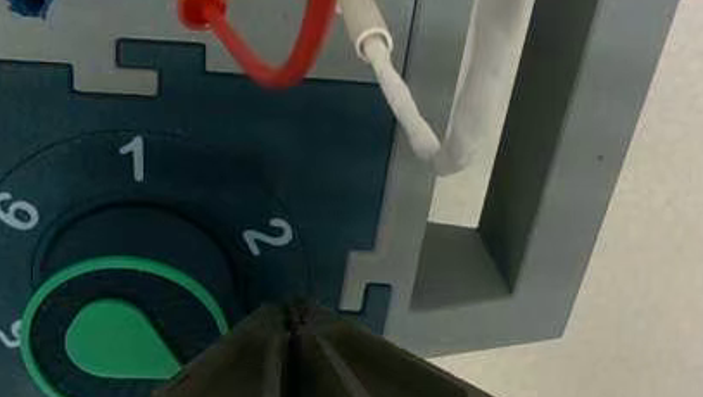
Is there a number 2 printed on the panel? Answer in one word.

Yes

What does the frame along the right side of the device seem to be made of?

It seems to be made of hard grey plastic.

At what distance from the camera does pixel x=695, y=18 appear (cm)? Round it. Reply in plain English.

It's roughly 24 centimetres from the lens.

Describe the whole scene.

A dark blue and grey panel with a green rotary dial fills most of the view, with numbers printed around the dial. A red loop and a white cable are near the top, and a grey frame with a rectangular opening is on the right. A dark gripper reaches in from the bottom, and a pale surface shows on the far right.

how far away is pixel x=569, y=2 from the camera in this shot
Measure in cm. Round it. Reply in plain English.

15 centimetres.

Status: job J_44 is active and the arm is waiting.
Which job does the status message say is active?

The active job is J_44.

